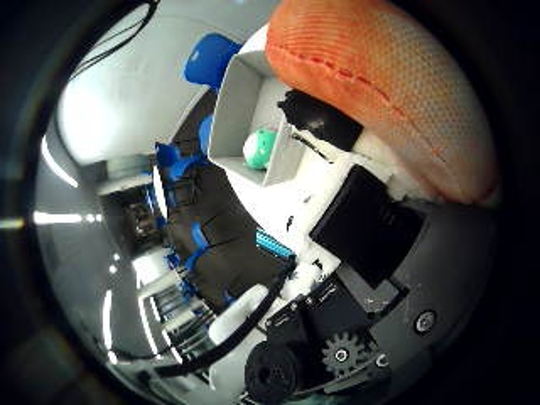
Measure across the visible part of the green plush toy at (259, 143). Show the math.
Physical size ≈ 10.9 cm
Endpoints: (252, 167), (263, 130)
Size in pixels = √((263 − 252)² + (167 − 130)²) = 39 px
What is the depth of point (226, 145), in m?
0.39
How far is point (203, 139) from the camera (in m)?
1.15
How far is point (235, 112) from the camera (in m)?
0.34
